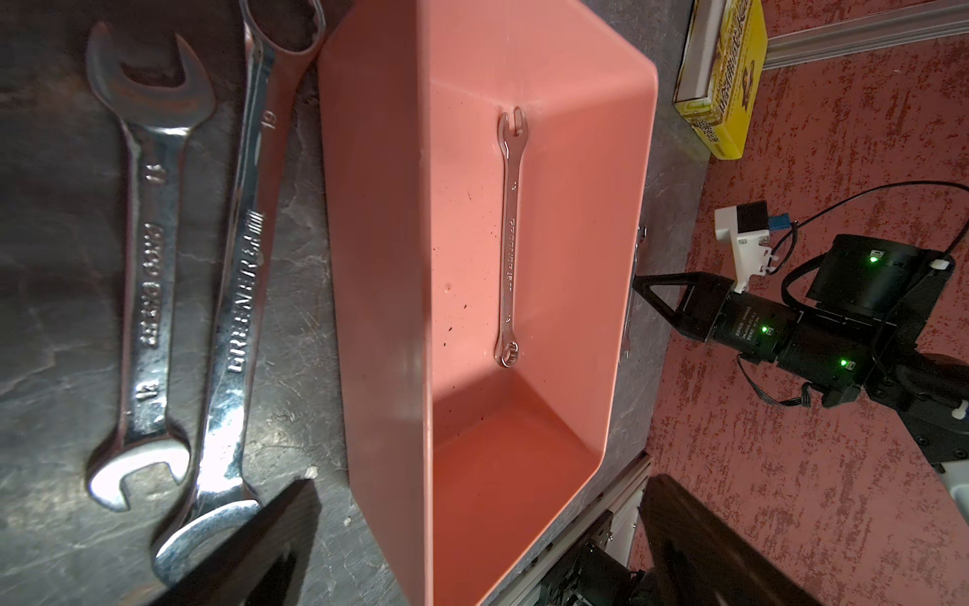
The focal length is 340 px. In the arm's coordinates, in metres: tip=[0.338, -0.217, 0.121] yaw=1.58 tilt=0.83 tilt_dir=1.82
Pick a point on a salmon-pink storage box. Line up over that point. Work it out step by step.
Salmon-pink storage box: at (476, 443)
Going straight down, the gripper lands at: (411, 436)
Offset right in the picture ≈ 0.095 m
Offset up in the picture ≈ -0.091 m
Picture right, in the arm's axes = (cos(yaw), sin(yaw)) = (cos(1.58), sin(1.58)) = (-0.009, 1.000)
Picture up, in the arm's axes = (-sin(yaw), cos(yaw)) = (-1.000, -0.009)
Move = offset right × picture right + offset up × picture up = 0.095 × (-0.009, 1.000) + (-0.091) × (-1.000, -0.009) = (0.090, 0.096) m
New position = tip + move = (0.338, -0.217) + (0.090, 0.096) = (0.428, -0.121) m
Distance to move = √(0.090² + 0.096²) = 0.132 m
Lined up to begin with (within 0.02 m)? 0.132 ≥ 0.02, so no
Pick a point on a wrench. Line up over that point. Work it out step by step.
Wrench: at (220, 503)
Going straight down, the gripper lands at: (411, 436)
Offset right in the picture ≈ -0.049 m
Offset up in the picture ≈ -0.043 m
Picture right, in the arm's axes = (cos(yaw), sin(yaw)) = (cos(1.58), sin(1.58)) = (-0.009, 1.000)
Picture up, in the arm's axes = (-sin(yaw), cos(yaw)) = (-1.000, -0.009)
Move = offset right × picture right + offset up × picture up = -0.049 × (-0.009, 1.000) + (-0.043) × (-1.000, -0.009) = (0.043, -0.049) m
New position = tip + move = (0.338, -0.217) + (0.043, -0.049) = (0.381, -0.266) m
Distance to move = √(0.043² + (-0.049)²) = 0.065 m
Lined up to begin with (within 0.02 m)? 0.065 ≥ 0.02, so no
